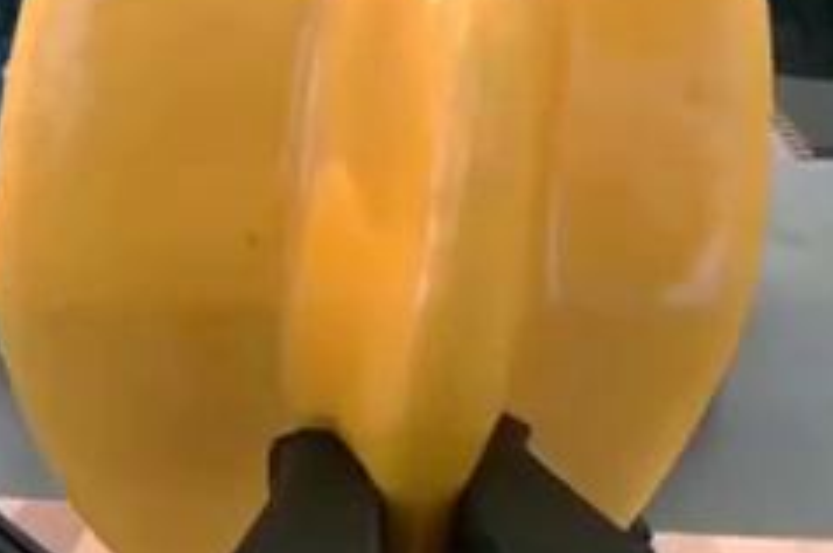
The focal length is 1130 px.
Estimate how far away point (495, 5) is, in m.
0.09
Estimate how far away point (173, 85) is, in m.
0.10
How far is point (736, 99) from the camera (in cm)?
10.8
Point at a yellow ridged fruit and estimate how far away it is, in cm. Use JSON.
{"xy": [379, 194], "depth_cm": 9.5}
